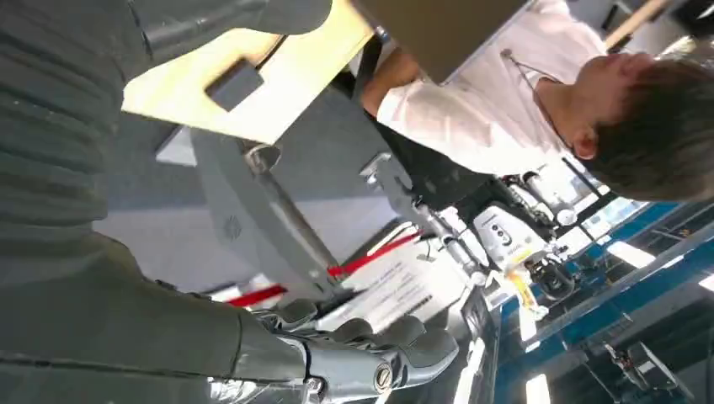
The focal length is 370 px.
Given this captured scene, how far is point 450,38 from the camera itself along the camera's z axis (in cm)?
27.9

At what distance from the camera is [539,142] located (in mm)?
617

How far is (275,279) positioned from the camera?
1434 mm

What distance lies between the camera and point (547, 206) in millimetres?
1985

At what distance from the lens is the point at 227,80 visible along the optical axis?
47.3 cm

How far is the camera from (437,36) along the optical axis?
286 millimetres

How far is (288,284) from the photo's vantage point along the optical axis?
141.3cm
